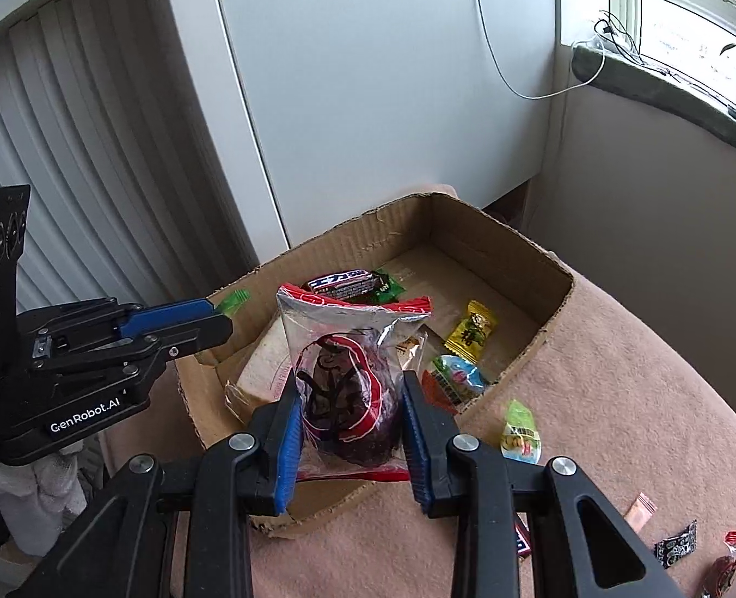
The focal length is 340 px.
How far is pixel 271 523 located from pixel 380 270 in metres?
0.23

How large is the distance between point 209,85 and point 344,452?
0.859 feet

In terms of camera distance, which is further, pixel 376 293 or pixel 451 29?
pixel 451 29

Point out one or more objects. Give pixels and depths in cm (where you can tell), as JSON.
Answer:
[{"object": "black sweet", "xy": [678, 543]}, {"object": "table", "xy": [619, 385], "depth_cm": 20.8}, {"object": "small green-and-blue candy", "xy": [520, 431], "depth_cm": 18.3}, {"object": "pale pink sachet", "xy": [639, 513]}, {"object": "red-wrapped sweet", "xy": [722, 571]}]

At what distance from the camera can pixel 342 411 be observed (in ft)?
0.30

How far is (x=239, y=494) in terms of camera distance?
6.1cm

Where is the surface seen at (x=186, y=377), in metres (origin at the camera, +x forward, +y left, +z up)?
(0.188, 0.115, -0.051)

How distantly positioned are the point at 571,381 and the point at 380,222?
0.681 feet

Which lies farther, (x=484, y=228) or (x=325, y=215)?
(x=325, y=215)

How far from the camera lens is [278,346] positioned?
0.22 meters

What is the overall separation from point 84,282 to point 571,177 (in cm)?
89.6

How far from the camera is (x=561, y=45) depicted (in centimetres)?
42.8

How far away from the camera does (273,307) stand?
261 millimetres

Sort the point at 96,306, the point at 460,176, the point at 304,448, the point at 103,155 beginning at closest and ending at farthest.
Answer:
1. the point at 304,448
2. the point at 96,306
3. the point at 103,155
4. the point at 460,176

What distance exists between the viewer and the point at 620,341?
23.2 cm

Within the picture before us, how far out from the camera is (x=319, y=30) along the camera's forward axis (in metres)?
0.23

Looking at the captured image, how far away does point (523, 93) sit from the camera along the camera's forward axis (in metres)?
0.46

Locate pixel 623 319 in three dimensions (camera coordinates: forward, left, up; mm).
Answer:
(246, -240, -20)
